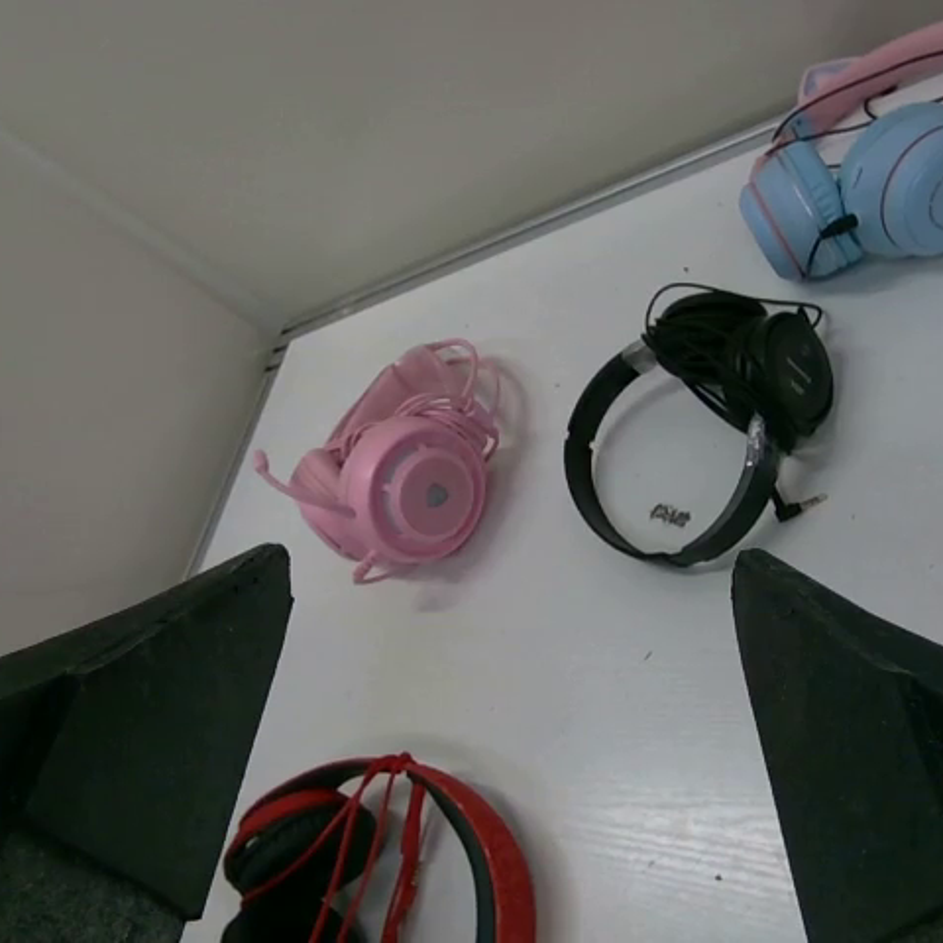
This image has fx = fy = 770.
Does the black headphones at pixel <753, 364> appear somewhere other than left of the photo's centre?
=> yes
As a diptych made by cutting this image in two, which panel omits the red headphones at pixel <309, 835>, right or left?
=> right
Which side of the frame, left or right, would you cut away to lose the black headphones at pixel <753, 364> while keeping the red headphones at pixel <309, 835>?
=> right
